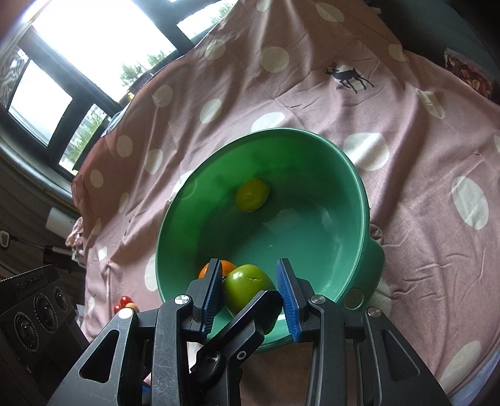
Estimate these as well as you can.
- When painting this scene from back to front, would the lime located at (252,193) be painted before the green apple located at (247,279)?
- Yes
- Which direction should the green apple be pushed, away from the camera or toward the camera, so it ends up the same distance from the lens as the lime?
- Away from the camera
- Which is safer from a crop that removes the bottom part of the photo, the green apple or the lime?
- The lime
